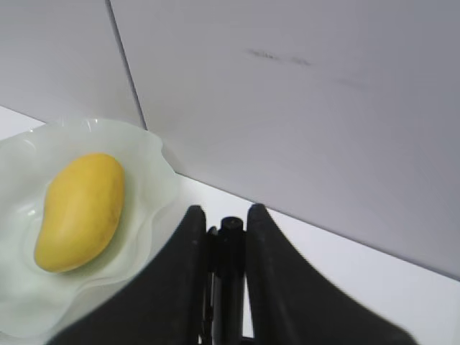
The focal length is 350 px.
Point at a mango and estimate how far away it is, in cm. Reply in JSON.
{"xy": [85, 195], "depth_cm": 30.5}
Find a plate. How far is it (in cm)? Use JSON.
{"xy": [37, 297], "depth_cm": 28.7}
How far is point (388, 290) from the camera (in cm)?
28.4
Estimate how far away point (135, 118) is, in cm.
36.6
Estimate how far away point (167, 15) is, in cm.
25.7
